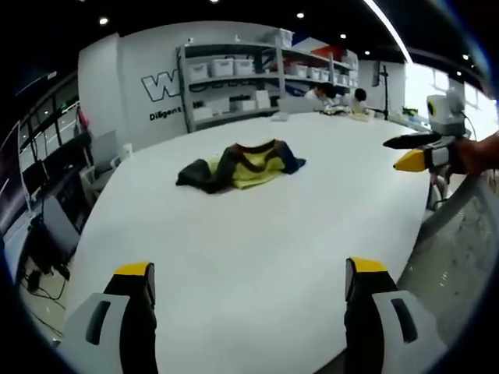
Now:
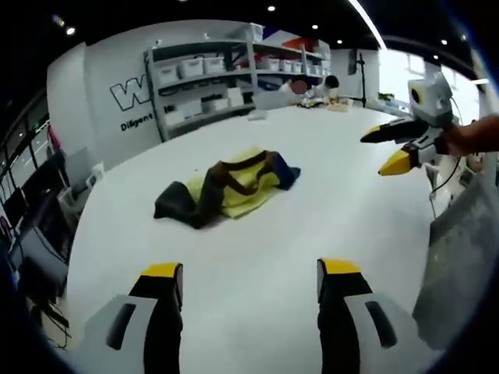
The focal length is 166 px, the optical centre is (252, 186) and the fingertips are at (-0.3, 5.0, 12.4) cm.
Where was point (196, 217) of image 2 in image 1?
[210, 183]
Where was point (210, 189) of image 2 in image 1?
[226, 163]
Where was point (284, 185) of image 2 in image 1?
[288, 170]
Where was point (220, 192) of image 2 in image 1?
[233, 166]
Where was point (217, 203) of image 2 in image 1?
[228, 175]
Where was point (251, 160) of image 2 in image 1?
[263, 146]
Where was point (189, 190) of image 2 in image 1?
[209, 165]
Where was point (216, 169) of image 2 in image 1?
[232, 148]
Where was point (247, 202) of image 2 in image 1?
[254, 178]
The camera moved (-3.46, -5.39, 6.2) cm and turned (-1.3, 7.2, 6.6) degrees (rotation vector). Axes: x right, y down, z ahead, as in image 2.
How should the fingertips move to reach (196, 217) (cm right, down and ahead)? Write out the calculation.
Match in image 1: (210, 183)
Lens distortion: small
With the camera's turn undone = (210, 183) rotated by (1.3, -7.2, -6.6) degrees = (187, 185)
Disparity in y = 185 - 217 = -32 px
Pixels from centre = 185 - 186 = -1 px
Depth = (focal length × move down - pixels from centre × move ahead) / disparity = (166 × (-5.39) - (-1) × 6.2) / (-32) = (-894.74 - (-6.2)) / (-32) = -888.54 / (-32) = 27.8 cm
Right of the camera ≈ -10.0 cm
Down from the camera ≈ 5.5 cm
Offset = (right, down, depth) - fingertips = (-10.0, 5.5, 27.8) - (-0.3, 5.0, 12.4) = (-9.7, 0.5, 15.4) cm
Between the fingers? no
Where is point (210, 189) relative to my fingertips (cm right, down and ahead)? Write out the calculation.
Match in image 1: (226, 163)
Lens distortion: small
With the camera's turn undone = (226, 163) rotated by (1.3, -7.2, -6.6) degrees = (201, 163)
Disparity in y = 163 - 189 = -26 px
Pixels from centre = 163 - 186 = -23 px
Depth = (focal length × move down - pixels from centre × move ahead) / disparity = (166 × (-5.39) - (-23) × 6.2) / (-26) = (-894.74 - (-142.6)) / (-26) = -752.14 / (-26) = 28.9 cm
Right of the camera = (x - centre x) × depth / focal length = (210 - 252) × 28.9 / 166 = -7.3 cm
Down from the camera = (y - centre y) × depth / focal length = (189 - 186) × 28.9 / 166 = 0.5 cm
Offset = (right, down, depth) - fingertips = (-7.3, 0.5, 28.9) - (-0.3, 5.0, 12.4) = (-7.0, -4.5, 16.5) cm
Between the fingers? no
